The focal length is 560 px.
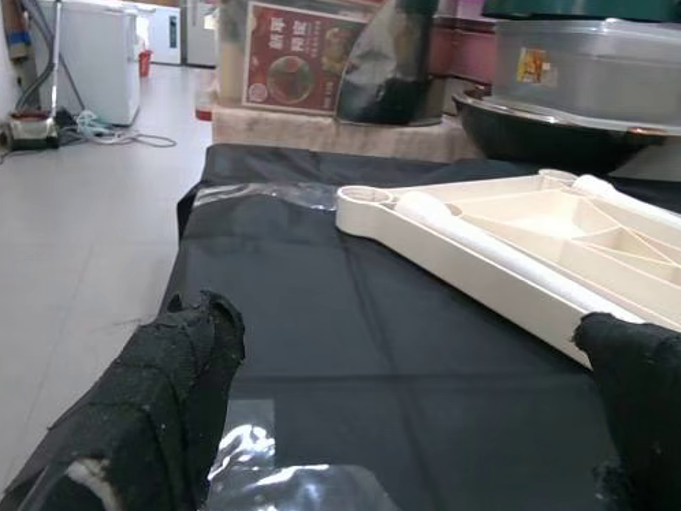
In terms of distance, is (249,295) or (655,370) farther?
(249,295)

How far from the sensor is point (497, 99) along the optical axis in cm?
97.1

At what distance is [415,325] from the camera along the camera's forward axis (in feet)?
1.252

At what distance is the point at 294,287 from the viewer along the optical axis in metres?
0.415

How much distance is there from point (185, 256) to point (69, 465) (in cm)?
39.9

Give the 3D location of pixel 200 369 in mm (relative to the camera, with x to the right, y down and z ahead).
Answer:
(-20, 17, 82)

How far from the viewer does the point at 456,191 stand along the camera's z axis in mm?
556

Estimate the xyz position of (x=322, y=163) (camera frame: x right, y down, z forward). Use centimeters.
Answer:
(-2.4, -12.4, 74.7)

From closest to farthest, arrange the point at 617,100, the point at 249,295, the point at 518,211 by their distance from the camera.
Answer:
the point at 249,295
the point at 518,211
the point at 617,100

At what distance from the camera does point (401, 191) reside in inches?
21.22

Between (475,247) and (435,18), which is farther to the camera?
(435,18)

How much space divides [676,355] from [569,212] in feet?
1.840

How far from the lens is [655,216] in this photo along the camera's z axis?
0.552 m

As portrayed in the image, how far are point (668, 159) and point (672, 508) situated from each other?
0.986m

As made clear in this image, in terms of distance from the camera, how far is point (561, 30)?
80.1cm

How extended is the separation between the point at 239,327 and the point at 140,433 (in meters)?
0.038

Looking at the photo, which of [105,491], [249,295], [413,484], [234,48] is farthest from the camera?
[234,48]

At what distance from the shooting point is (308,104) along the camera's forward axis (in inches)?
41.47

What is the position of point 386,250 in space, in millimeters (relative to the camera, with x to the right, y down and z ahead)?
(41, -4, 490)

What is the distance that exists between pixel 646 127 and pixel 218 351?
0.862 metres

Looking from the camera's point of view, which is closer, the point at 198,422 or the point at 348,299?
the point at 198,422

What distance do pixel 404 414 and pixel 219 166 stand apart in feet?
1.510

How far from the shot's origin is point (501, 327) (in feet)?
1.281
